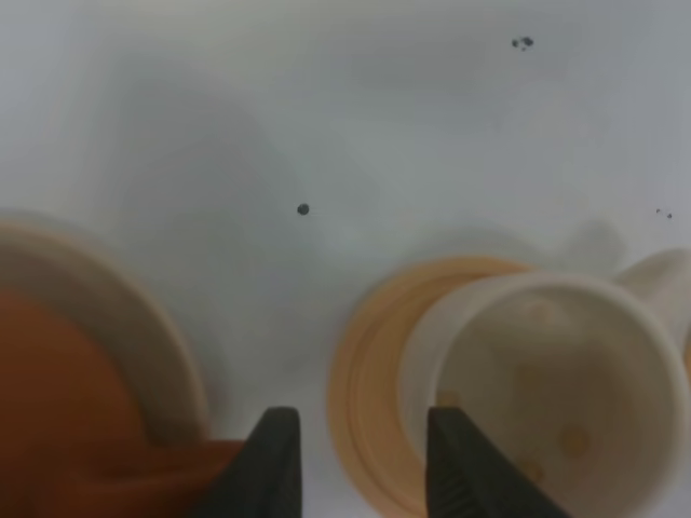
How far does the camera sit from the spot at 598,44? Spell it out. sixteen centimetres
i need the depth for the spot at 547,142
Spell it out. sixteen centimetres
Please report the distance between the lens and the spot at 218,220. Spell it out. sixteen centimetres
